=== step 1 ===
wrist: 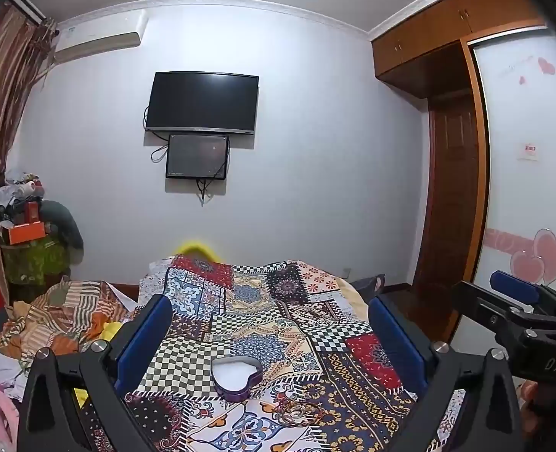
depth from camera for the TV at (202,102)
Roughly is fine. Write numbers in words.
One hundred thirty-two centimetres.
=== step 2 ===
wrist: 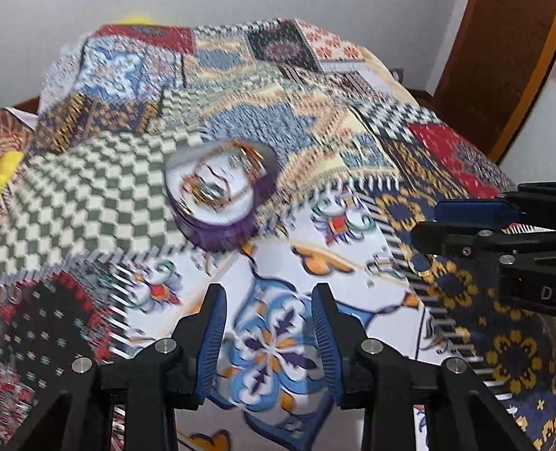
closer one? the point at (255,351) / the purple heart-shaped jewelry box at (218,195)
The point at (255,351).
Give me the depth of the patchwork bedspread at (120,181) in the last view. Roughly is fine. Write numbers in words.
Twenty-five centimetres.
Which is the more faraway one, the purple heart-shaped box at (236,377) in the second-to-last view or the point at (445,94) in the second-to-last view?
The point at (445,94) in the second-to-last view.
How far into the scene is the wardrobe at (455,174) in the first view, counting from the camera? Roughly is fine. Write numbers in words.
One hundred sixty-one centimetres.
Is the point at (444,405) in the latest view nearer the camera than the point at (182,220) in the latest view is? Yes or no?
Yes.
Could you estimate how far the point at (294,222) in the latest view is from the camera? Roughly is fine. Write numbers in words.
Twenty-one centimetres.
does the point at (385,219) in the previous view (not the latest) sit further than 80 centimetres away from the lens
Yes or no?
Yes.
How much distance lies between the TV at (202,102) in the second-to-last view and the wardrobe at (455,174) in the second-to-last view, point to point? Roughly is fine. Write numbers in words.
Two hundred twelve centimetres.
